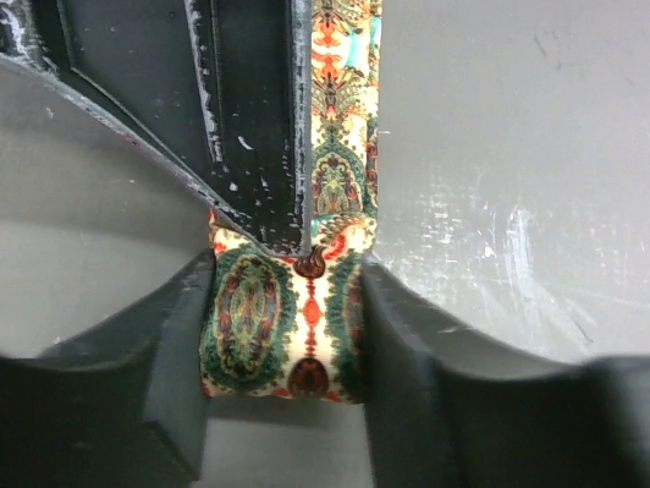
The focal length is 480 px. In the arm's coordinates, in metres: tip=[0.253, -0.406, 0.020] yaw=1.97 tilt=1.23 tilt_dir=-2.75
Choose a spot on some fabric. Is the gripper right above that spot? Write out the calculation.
Fabric: pixel (282, 330)
Where the gripper would land: (285, 261)
Offset right in the image ≈ -0.001 m
Offset up in the image ≈ -0.023 m
Image right, in the arm's axes = (cos(yaw), sin(yaw)) = (cos(1.97), sin(1.97)) = (-0.389, 0.921)
Image up, in the arm's axes = (-sin(yaw), cos(yaw)) = (-0.921, -0.389)
Move = offset right × image right + offset up × image up = -0.001 × (-0.389, 0.921) + (-0.023) × (-0.921, -0.389) = (0.022, 0.008) m
New position = tip + move = (0.253, -0.406) + (0.022, 0.008) = (0.275, -0.398) m
Length of the move = √(0.022² + 0.008²) = 0.023 m
Lined up (within 0.02 m)? 0.023 ≥ 0.02, so no
